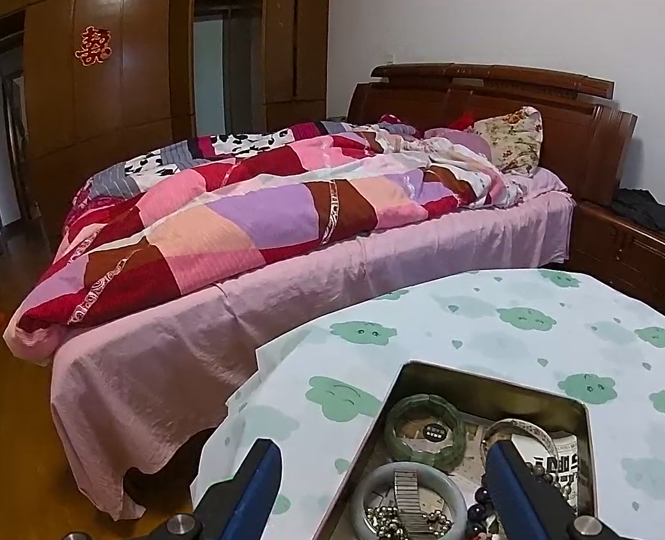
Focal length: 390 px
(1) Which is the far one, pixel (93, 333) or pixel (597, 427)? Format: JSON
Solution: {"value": "pixel (93, 333)"}
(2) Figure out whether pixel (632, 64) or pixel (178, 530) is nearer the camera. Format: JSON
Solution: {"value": "pixel (178, 530)"}
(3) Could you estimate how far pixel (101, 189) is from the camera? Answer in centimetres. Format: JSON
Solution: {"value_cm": 140.5}
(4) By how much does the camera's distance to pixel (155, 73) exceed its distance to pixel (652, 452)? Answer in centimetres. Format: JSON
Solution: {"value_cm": 241.4}
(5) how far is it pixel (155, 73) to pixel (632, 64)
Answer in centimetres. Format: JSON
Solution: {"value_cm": 313.5}
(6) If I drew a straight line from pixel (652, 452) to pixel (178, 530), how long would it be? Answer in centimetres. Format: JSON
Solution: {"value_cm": 35.3}
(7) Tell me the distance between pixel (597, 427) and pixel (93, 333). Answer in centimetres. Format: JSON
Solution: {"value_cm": 82.9}
